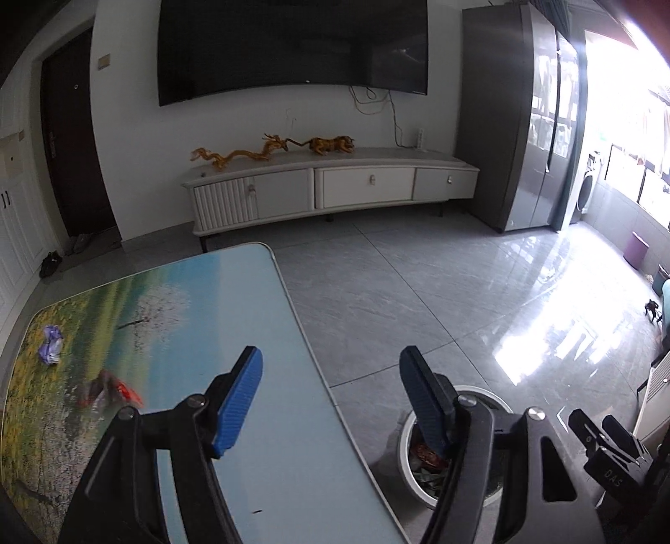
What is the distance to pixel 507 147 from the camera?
1.22 m

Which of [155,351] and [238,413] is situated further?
[155,351]

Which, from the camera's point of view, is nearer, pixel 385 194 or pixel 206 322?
pixel 206 322

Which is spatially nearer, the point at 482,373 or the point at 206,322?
the point at 206,322

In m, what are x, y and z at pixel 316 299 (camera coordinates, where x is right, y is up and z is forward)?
(-0.057, -0.069, 1.002)

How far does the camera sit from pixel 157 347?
254 millimetres

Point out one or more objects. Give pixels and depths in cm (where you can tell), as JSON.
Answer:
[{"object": "white-rimmed trash bin", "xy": [408, 444], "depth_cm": 35.0}, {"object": "crumpled purple wrapper", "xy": [50, 345]}, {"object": "tabletop", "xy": [268, 440], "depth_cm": 18.8}, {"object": "blurred red wrapper", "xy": [113, 393]}, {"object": "white TV cabinet", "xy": [331, 188], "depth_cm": 128.6}]

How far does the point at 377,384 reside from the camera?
72.1 centimetres

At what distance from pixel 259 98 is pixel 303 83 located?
248mm

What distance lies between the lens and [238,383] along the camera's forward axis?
0.287ft

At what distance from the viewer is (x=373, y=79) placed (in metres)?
1.15

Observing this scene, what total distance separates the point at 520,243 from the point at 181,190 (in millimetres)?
2236

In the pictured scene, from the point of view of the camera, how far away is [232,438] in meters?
0.07

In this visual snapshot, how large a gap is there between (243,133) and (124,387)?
1373 mm

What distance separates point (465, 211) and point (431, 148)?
1.845 ft

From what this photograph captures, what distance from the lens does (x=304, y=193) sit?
1248mm

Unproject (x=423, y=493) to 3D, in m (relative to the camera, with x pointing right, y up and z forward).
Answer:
(0.139, -0.318, 0.268)

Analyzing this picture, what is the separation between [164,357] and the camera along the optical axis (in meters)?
0.24
